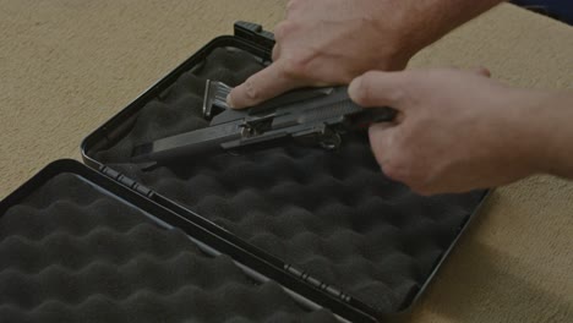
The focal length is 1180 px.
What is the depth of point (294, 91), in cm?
85.2
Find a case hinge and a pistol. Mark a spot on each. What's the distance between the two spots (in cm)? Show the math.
Case hinge: at (317, 283), depth ≈ 80.3 cm
Pistol: at (267, 124), depth ≈ 84.4 cm
Difference in the image plane ≈ 11.5 cm
Depth difference = 84.4 - 80.3 = 4.1 cm
Distance = sqrt(difference in the image plane^2 + depth difference^2) = sqrt(11.5^2 + 4.1^2) = 12.2 cm
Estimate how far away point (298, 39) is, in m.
0.864
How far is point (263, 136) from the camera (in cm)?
83.8
